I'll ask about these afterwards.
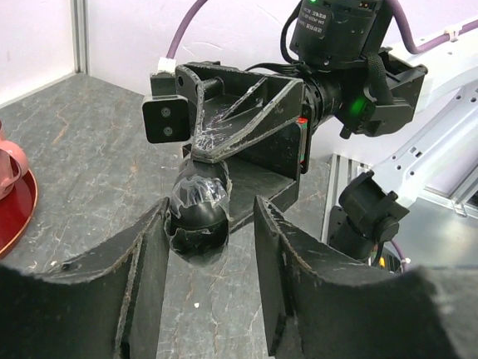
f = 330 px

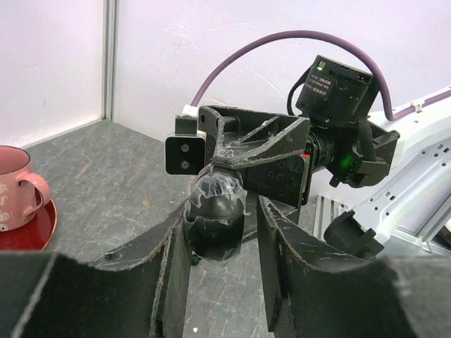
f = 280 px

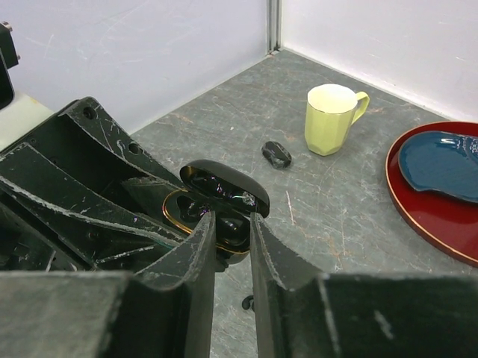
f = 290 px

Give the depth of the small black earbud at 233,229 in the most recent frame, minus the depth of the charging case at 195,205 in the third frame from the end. 0.026 m
